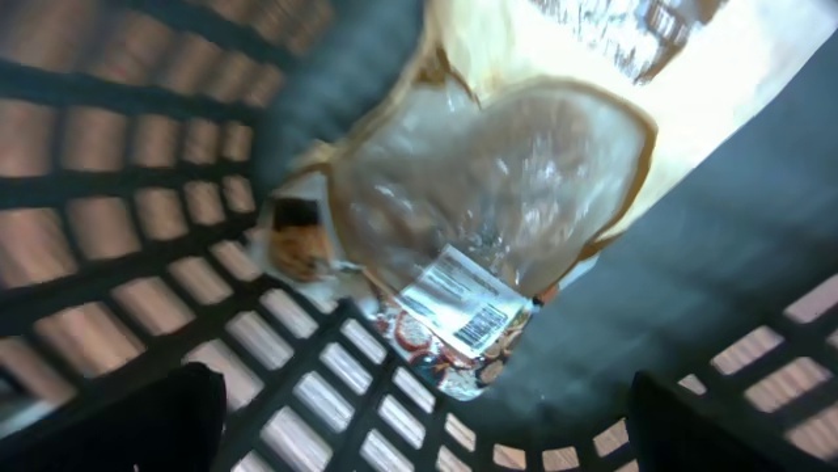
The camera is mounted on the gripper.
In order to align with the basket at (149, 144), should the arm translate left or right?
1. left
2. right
1
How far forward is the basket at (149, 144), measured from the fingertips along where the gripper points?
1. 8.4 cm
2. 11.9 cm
1
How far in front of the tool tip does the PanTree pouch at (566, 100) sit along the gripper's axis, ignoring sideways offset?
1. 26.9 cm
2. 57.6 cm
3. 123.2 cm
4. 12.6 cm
4
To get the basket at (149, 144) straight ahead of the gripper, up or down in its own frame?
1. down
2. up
2
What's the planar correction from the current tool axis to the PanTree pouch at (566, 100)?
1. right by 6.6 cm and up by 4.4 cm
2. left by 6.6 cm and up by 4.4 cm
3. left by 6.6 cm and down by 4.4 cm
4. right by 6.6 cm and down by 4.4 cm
1
